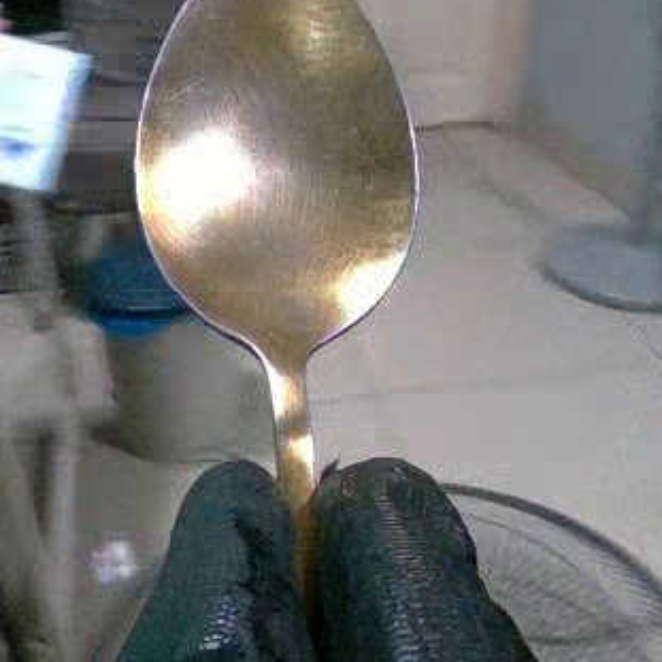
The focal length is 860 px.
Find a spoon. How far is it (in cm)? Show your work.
Position in the image: (273, 150)
Opposite edges: (200, 314), (414, 220)
Apparent span = sqrt((414 - 200)^2 + (314 - 220)^2) = 234 px
Real span: about 3.4 cm
Depth = focal length * real span / apparent span = 860 * 3.4 / 234 = 12.5 cm
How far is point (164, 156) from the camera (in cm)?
12.3
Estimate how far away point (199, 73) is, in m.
0.124
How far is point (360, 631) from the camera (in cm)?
6.8
